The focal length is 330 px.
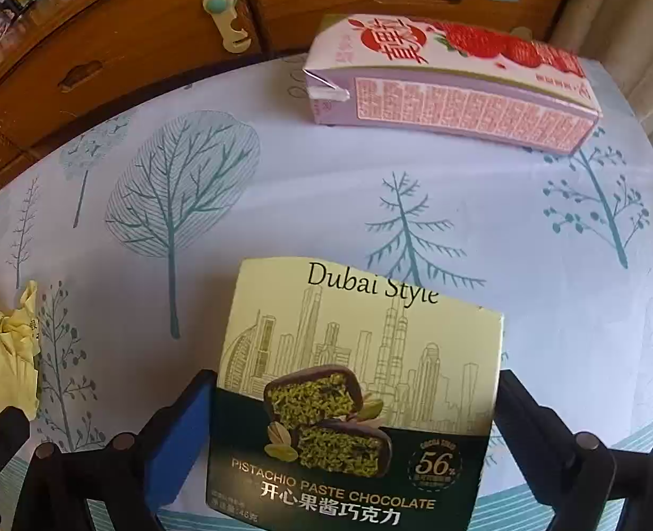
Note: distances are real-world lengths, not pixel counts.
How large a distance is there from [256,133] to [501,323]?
144 millimetres

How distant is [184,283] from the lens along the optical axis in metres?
0.14

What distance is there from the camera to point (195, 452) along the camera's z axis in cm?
8.5

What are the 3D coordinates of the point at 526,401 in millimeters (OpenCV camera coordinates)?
(58, 40, 77)

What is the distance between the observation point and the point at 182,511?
0.12m

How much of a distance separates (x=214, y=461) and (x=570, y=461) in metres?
0.10

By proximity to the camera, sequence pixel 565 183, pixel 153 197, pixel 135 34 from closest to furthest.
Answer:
pixel 565 183
pixel 153 197
pixel 135 34

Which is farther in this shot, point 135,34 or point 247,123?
point 135,34

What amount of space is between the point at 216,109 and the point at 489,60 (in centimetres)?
14.7

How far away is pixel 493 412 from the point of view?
0.275ft

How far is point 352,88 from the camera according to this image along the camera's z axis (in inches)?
4.99

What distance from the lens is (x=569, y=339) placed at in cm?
11.4

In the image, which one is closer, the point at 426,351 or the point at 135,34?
the point at 426,351

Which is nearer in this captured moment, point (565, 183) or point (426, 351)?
point (426, 351)

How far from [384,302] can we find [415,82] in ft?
0.30

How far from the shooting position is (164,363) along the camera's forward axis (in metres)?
0.14

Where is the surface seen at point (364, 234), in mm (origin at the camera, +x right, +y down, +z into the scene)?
(16, -13, 138)

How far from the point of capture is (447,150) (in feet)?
0.47

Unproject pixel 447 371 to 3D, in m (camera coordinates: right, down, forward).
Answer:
(0.036, 0.031, 0.089)

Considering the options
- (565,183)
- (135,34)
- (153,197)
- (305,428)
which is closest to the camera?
(305,428)

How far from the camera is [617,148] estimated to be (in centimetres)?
13.3

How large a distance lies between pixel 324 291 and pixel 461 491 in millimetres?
77

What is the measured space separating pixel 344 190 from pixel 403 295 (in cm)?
6.6
